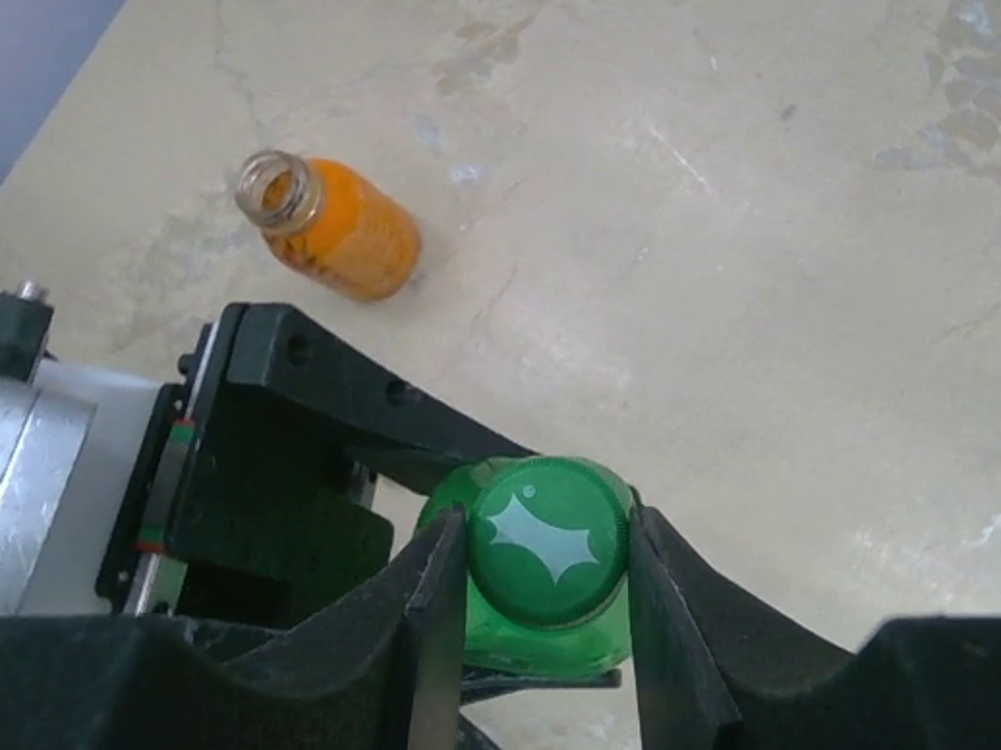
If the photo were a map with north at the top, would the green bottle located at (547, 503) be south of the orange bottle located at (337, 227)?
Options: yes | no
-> yes
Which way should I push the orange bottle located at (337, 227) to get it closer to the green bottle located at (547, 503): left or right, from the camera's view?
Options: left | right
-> right
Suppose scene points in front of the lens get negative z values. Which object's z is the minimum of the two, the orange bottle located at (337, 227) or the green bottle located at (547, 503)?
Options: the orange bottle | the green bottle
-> the orange bottle
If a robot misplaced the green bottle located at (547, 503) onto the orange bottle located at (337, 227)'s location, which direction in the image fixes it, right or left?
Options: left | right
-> right
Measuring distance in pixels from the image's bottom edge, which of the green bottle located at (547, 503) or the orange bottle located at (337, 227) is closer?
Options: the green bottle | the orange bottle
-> the green bottle
